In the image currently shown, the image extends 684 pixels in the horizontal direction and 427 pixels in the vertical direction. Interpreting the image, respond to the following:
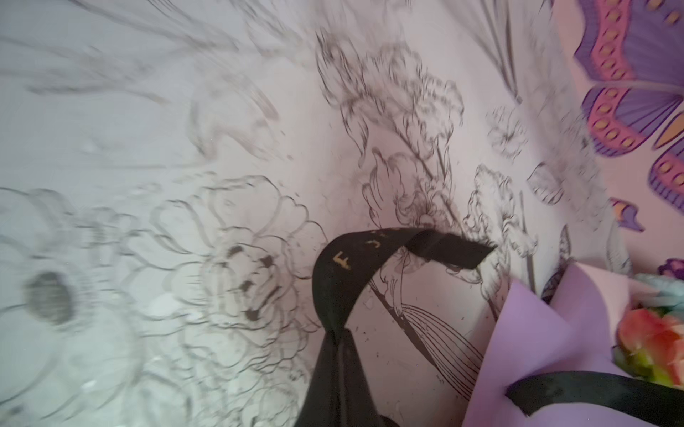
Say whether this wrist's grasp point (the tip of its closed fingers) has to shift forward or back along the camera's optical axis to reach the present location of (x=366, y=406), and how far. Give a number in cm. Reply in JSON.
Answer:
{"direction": "back", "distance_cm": 3.4}

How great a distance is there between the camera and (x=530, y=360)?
0.193 meters

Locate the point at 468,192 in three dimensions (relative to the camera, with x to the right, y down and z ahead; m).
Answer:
(0.119, -0.013, 0.216)

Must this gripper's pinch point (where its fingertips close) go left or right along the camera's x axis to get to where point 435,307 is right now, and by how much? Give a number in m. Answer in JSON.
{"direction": "right", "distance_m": 0.080}

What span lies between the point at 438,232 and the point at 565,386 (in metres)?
0.145

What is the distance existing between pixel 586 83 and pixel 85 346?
551 millimetres

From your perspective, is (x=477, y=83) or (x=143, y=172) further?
(x=477, y=83)

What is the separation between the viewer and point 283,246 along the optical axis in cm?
14.7

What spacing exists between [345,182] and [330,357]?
0.110 meters

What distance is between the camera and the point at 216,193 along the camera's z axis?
0.135 metres

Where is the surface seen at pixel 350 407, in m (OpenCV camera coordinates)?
(0.004, 0.047, 0.060)

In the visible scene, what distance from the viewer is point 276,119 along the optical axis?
0.499ft

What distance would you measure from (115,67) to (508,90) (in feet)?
1.064

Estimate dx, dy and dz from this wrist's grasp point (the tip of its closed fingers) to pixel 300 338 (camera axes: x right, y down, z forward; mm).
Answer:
(-21, 24, 52)

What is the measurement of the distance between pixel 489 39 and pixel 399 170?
7.22 inches

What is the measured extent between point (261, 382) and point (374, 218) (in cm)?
11.7

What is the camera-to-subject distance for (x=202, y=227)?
0.429ft

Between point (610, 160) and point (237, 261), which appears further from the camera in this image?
point (610, 160)

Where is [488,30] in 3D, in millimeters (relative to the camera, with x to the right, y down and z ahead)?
(157, -172, 247)

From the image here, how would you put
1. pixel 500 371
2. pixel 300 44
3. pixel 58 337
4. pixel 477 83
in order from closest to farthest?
pixel 58 337 → pixel 300 44 → pixel 500 371 → pixel 477 83

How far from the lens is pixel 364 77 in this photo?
181 millimetres

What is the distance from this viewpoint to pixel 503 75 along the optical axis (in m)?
0.251

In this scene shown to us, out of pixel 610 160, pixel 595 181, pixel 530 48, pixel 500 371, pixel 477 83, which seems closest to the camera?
pixel 500 371

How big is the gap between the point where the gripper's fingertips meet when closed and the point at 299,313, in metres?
0.058

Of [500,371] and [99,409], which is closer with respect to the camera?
[99,409]

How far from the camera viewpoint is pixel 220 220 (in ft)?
0.442

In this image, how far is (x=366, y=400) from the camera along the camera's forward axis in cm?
6.2
